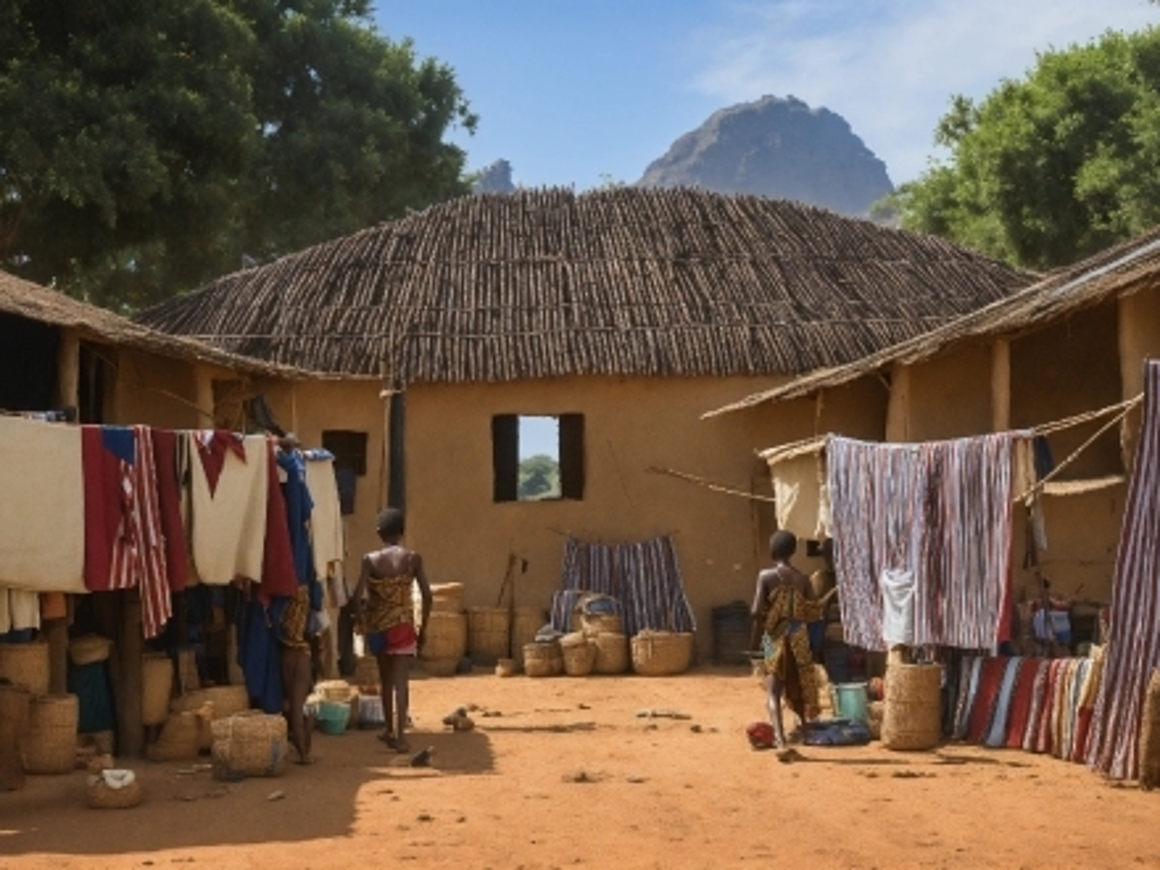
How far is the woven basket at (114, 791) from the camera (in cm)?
894.5
